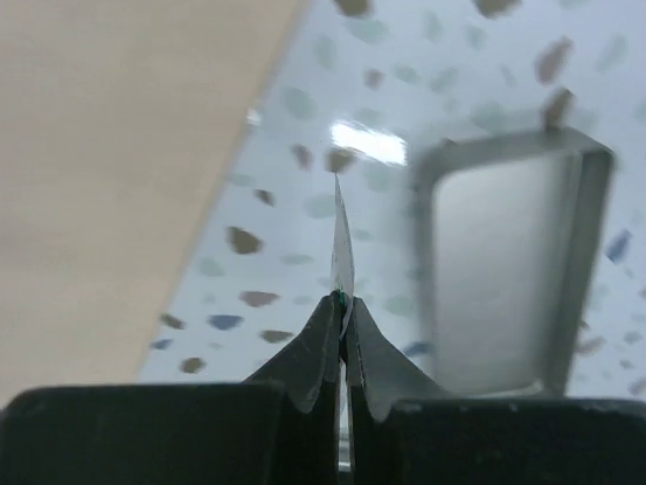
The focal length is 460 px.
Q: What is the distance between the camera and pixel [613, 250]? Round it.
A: 26cm
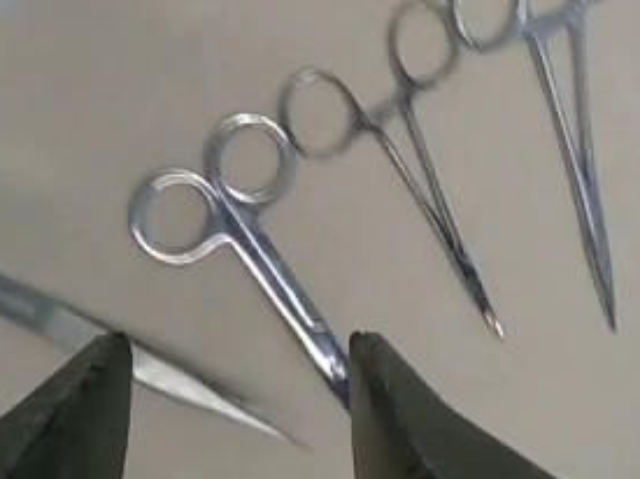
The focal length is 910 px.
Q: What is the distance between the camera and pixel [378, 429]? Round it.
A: 11cm
